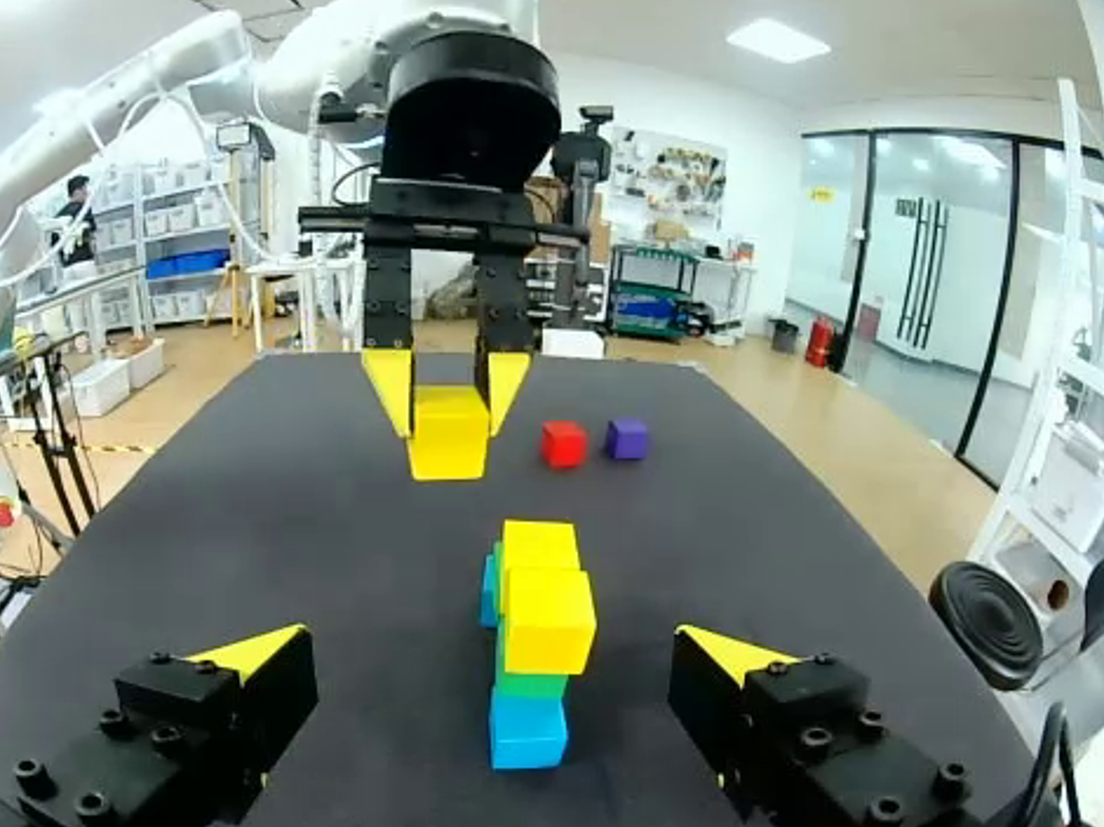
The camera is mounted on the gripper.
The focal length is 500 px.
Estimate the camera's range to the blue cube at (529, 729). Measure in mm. 184 millimeters
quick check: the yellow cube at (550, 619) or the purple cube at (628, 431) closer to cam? The yellow cube
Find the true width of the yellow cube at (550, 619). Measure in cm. 3.1 centimeters
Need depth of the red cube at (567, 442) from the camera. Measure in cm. 43.5 centimeters
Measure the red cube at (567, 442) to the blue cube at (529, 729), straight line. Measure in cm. 28.4 centimeters
